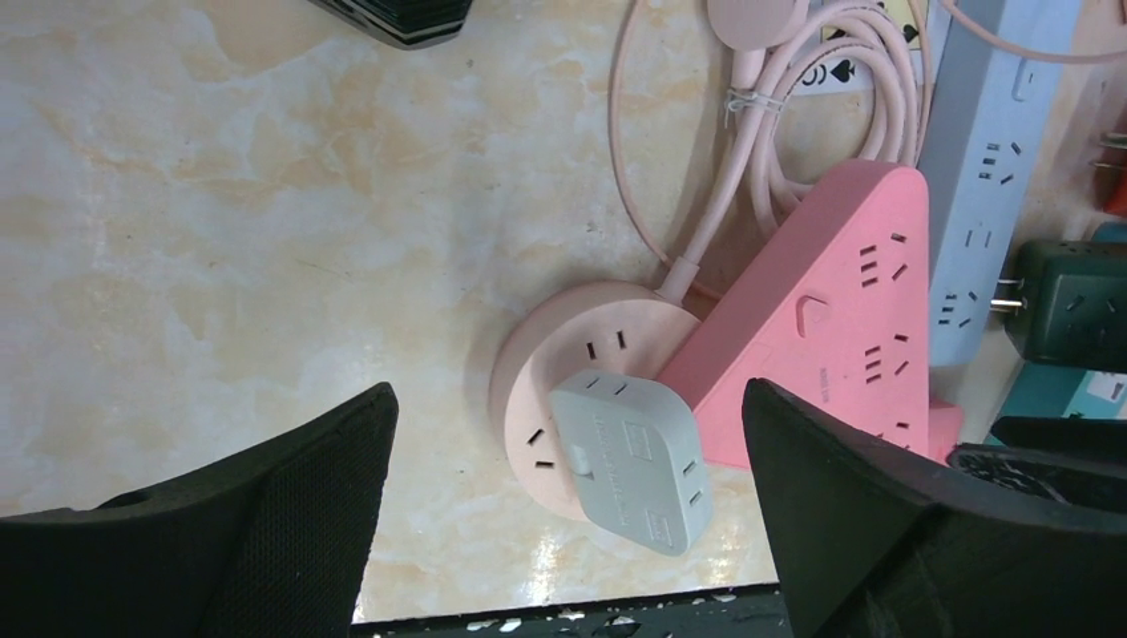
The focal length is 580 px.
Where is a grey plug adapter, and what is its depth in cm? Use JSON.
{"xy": [629, 459], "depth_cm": 19.5}
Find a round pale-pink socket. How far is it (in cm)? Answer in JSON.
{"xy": [538, 379], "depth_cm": 21.8}
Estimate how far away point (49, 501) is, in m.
0.20
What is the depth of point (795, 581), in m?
0.12
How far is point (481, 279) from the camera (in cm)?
23.0
